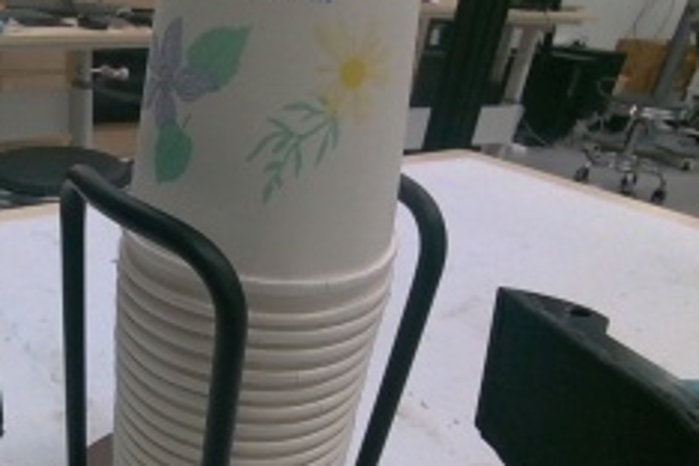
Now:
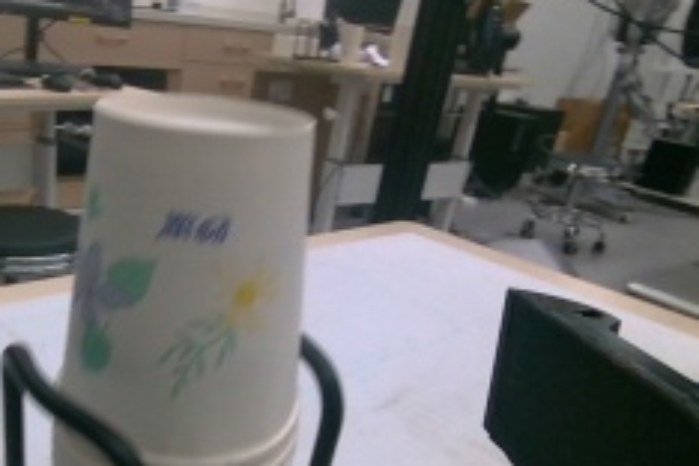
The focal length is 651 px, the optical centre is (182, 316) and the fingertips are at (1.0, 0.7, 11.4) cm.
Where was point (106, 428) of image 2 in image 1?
[190, 229]
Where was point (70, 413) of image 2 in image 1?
[146, 215]
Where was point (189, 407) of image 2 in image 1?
[283, 214]
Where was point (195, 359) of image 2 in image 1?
[292, 153]
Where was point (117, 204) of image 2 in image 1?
out of view
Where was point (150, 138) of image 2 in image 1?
out of view
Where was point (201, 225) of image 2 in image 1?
out of view
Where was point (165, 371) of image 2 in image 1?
[256, 169]
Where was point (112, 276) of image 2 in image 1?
[194, 57]
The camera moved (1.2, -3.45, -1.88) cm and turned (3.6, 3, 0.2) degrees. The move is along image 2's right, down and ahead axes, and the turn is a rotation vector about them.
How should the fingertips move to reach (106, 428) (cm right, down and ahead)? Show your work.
Match in image 1: (190, 229)
Lens distortion: small
Without the rotation = (190, 229) rotated by (-3.6, -3, -0.2) degrees = (156, 270)
Shift in y = 270 - 428 = -158 px
Pixels from centre = 270 - 316 = -46 px
Depth = (focal length * move down - pixels from centre * move ahead) / shift = (651 * (-3.45) - (-46) * (-1.88)) / (-158) = (-2245.95 - 86.48) / (-158) = -2332.43 / (-158) = 14.8 cm
Right of the camera = (x - centre x) * depth / focal length = (106 - 182) * 14.8 / 651 = -1.7 cm
Down from the camera = (y - centre y) * depth / focal length = (428 - 316) * 14.8 / 651 = 2.5 cm
From the fingertips = (right, down, depth) - fingertips = (-1.7, 2.5, 14.8) - (1.0, 0.7, 11.4) = (-2.7, 1.8, 3.4) cm
Would the fingertips close on that exact spot? no
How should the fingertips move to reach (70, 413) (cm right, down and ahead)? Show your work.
Match in image 1: (146, 215)
Lens distortion: small
Without the rotation = (146, 215) rotated by (-3.6, -3, -0.2) degrees = (112, 256)
Shift in y = 256 - 413 = -157 px
Pixels from centre = 256 - 316 = -60 px
Depth = (focal length * move down - pixels from centre * move ahead) / shift = (651 * (-3.45) - (-60) * (-1.88)) / (-157) = (-2245.95 - 112.8) / (-157) = -2358.75 / (-157) = 15.0 cm
Right of the camera = (x - centre x) * depth / focal length = (70 - 182) * 15.0 / 651 = -2.6 cm
Down from the camera = (y - centre y) * depth / focal length = (413 - 316) * 15.0 / 651 = 2.2 cm
From the fingertips = (right, down, depth) - fingertips = (-2.6, 2.2, 15.0) - (1.0, 0.7, 11.4) = (-3.6, 1.5, 3.6) cm
Would the fingertips close on that exact spot? no
